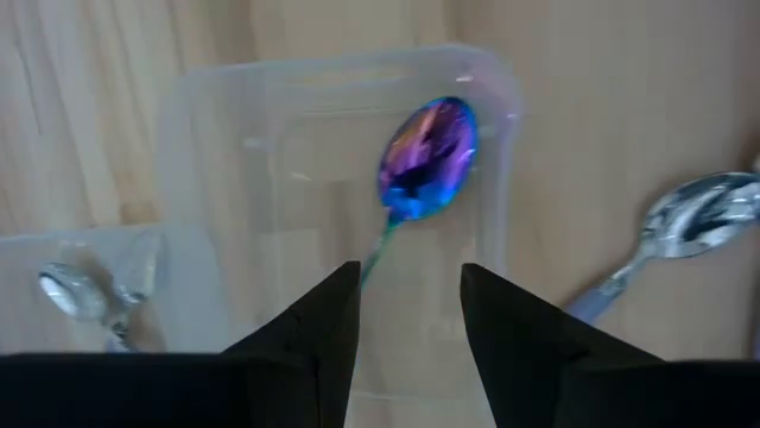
How far is the silver-headed utensil near column 76, row 295 in front of your fingers, counting only the gripper's forward direction in m? Format: JSON
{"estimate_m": 0.124}
Gripper needs to face the silver-headed utensil near column 76, row 295. What's the shift across and up/down in m? Format: JSON Positive means left and down.
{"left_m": 0.215, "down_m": 0.080}
